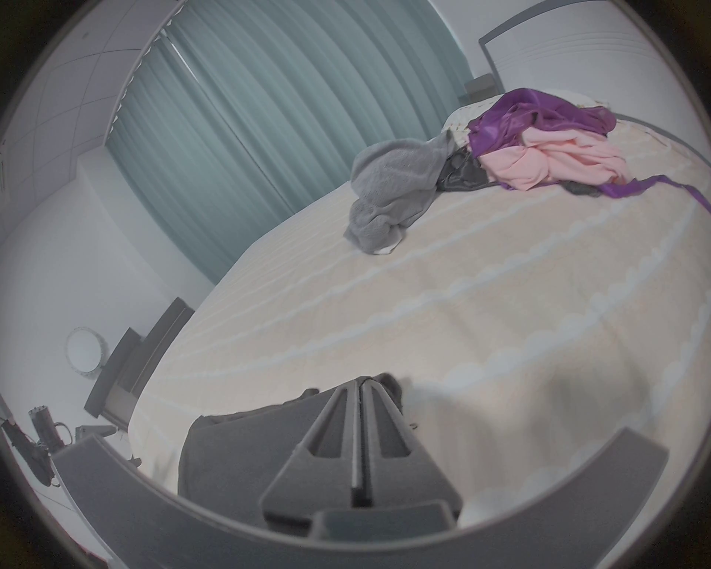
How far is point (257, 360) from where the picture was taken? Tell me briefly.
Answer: 0.237m from the camera.
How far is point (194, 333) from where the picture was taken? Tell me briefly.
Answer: 0.548m from the camera.
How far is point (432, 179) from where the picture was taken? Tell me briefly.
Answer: 0.289m from the camera.
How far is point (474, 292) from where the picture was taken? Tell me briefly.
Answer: 0.145m from the camera.
